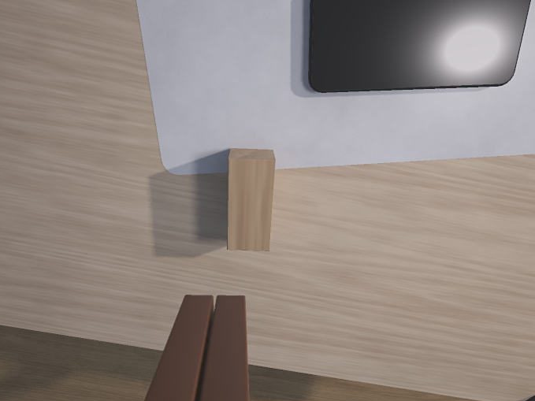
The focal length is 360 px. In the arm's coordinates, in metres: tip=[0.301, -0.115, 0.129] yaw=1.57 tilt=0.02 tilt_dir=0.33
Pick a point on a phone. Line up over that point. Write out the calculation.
Phone: at (414, 43)
Where the gripper would land: (237, 159)
Gap right in the image: about 0.127 m
Gap up in the image: about 0.080 m
Image right, in the arm's axes = (cos(yaw), sin(yaw)) = (cos(1.57), sin(1.57)) = (0.001, 1.000)
Image up, in the arm's axes = (-sin(yaw), cos(yaw)) = (-1.000, 0.001)
Move = gap right * image right + gap up * image up = 0.127 * (0.001, 1.000) + 0.080 * (-1.000, 0.001) = (-0.080, 0.127) m
Target = tip + move = (0.301, -0.115) + (-0.080, 0.127) = (0.221, 0.012) m
Distance to move = sqrt((-0.080)^2 + 0.127^2) = 0.150 m
Lined up already (within 0.02 m)? 0.150 >= 0.02, so no
